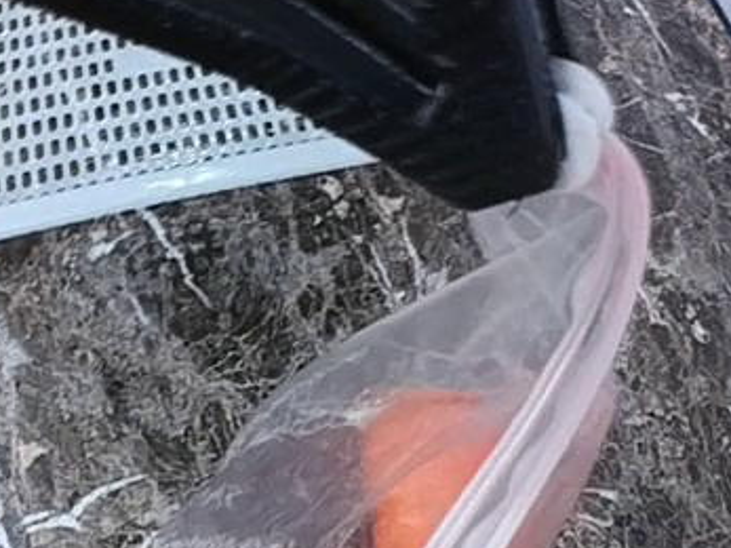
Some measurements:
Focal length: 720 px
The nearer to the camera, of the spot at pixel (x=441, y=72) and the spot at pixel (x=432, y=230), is the spot at pixel (x=441, y=72).
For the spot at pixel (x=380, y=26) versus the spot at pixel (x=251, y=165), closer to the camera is the spot at pixel (x=380, y=26).
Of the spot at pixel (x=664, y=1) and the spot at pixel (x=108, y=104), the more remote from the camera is the spot at pixel (x=664, y=1).
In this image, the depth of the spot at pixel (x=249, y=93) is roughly 41.7 cm.
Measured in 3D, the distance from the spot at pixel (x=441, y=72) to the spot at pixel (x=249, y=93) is 36.3 cm.
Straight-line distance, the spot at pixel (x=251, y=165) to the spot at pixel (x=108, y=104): 15.5 cm.
